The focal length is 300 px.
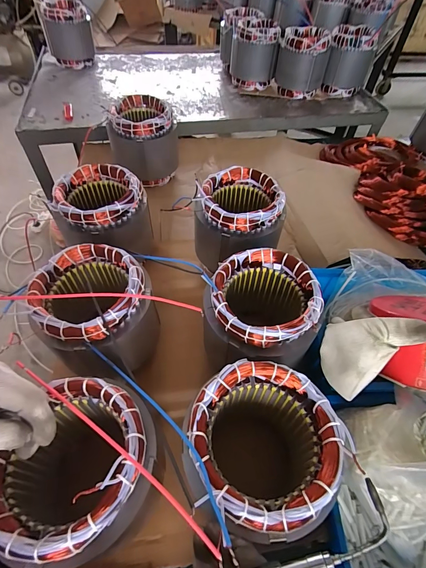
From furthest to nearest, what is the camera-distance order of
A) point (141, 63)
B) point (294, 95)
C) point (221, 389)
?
point (141, 63)
point (294, 95)
point (221, 389)

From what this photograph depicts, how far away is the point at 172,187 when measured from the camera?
81.3cm

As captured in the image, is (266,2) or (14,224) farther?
(14,224)

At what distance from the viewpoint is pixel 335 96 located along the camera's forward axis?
1105 millimetres

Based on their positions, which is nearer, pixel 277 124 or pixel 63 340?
pixel 63 340

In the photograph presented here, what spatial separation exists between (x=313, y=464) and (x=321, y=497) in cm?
4.3

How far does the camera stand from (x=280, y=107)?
3.526ft

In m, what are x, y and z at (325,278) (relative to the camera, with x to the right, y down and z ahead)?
(0.190, -0.009, 0.516)

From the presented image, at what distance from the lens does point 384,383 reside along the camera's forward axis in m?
0.39

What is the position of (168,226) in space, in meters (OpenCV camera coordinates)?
(-0.102, -0.133, 0.701)

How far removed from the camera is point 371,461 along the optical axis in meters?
0.32

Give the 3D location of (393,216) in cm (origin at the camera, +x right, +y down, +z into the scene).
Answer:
(39.7, -14.8, 66.9)

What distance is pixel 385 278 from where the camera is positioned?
19.50 inches

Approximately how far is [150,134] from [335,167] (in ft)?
1.59

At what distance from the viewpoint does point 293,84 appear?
106.7 cm

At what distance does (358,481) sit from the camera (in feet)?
1.06

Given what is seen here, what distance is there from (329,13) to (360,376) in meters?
1.73

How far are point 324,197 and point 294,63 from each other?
2.058ft

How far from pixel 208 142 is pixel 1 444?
3.028 feet

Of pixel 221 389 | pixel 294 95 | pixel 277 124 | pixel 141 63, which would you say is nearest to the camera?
pixel 221 389

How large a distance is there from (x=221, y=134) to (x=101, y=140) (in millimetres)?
357

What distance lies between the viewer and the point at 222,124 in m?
0.92
